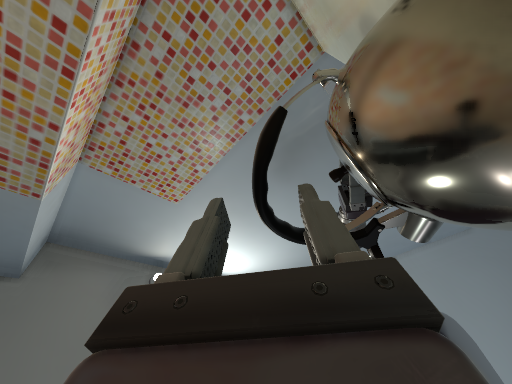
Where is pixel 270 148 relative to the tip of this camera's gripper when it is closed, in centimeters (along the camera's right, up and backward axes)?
(0.6, 4.5, 0.4)

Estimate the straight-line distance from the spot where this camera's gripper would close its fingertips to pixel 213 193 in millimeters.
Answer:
831

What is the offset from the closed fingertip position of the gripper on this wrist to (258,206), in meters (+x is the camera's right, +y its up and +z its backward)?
(-0.003, -0.001, -0.015)

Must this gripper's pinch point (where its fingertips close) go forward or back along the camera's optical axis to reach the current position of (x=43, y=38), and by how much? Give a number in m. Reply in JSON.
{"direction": "forward", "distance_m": 0.184}

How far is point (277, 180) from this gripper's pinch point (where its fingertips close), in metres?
0.785

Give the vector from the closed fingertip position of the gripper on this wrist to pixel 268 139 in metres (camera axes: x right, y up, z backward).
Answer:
(0.004, 0.052, 0.007)

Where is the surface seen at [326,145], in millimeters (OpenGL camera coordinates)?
(299, 197, -806)

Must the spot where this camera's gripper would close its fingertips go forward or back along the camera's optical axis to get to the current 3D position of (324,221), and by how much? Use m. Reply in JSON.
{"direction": "back", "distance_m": 0.056}

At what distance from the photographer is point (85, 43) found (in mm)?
346

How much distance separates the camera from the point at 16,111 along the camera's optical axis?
0.417 metres

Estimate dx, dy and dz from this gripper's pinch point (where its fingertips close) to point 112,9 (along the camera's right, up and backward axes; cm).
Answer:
(-27.5, 35.4, -20.4)

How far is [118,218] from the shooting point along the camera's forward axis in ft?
3.379

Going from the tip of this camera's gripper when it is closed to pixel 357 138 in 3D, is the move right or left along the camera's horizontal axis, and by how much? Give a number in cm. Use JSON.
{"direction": "right", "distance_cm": 6.1}

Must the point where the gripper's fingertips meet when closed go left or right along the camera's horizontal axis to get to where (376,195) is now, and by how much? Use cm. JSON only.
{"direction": "right", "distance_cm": 8.5}

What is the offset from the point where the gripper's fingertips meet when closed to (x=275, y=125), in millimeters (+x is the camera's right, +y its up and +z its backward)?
(10, 62, 9)

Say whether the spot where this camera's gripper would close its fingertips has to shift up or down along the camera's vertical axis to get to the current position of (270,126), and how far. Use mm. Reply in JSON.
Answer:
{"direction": "up", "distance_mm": 61}

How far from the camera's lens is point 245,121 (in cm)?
69.3

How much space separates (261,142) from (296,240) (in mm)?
100

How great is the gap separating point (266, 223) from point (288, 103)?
0.334ft
